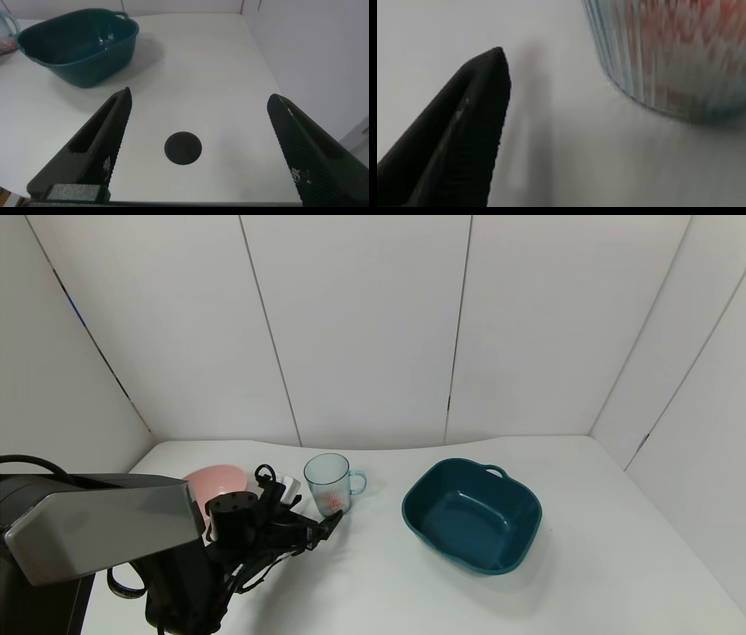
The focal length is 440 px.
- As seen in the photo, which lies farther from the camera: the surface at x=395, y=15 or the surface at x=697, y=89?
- The surface at x=395, y=15
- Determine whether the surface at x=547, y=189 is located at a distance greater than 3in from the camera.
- Yes
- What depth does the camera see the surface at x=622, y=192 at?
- Roughly 5.4in
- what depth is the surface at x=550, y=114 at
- Roughly 6.0in
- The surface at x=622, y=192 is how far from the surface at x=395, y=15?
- Roughly 4.4in
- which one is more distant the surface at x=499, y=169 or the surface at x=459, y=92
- The surface at x=499, y=169
